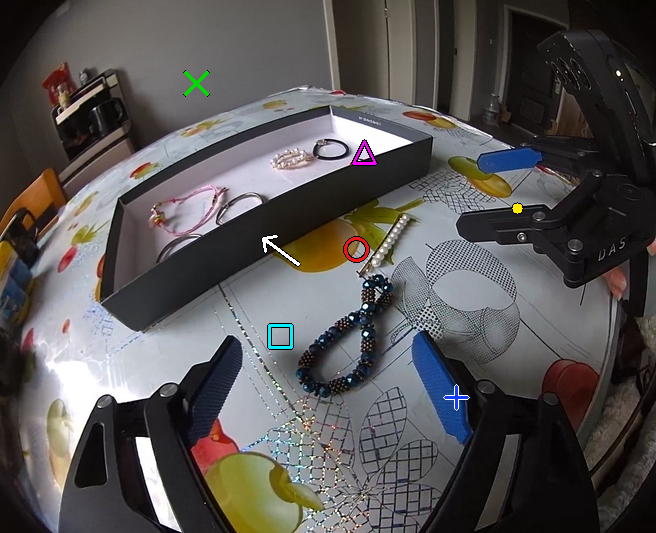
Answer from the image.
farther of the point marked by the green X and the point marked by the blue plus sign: The point marked by the green X
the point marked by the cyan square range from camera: 136 millimeters
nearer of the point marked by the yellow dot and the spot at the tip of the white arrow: The point marked by the yellow dot
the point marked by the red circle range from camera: 172 millimeters
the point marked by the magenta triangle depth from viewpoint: 262 millimeters
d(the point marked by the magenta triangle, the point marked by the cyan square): 222 millimeters
